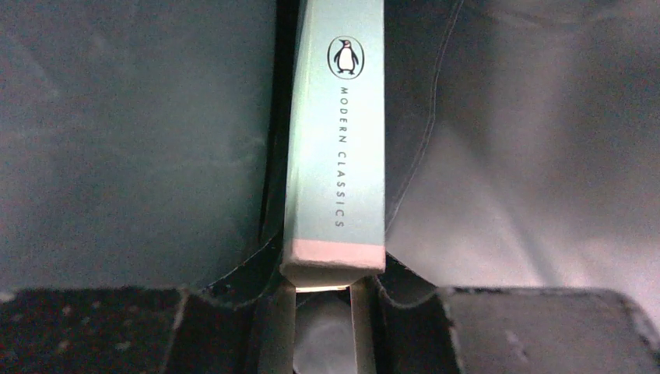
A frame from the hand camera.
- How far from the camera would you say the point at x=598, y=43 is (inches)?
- Depth: 5.9 in.
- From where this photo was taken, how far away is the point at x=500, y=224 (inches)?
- 6.9 in from the camera.
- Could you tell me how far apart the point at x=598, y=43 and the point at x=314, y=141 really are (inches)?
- They're about 6.1 in apart.
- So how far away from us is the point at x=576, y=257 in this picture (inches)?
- It's about 5.9 in away.
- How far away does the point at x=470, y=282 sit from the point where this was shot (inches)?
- I'd say 7.2 in.
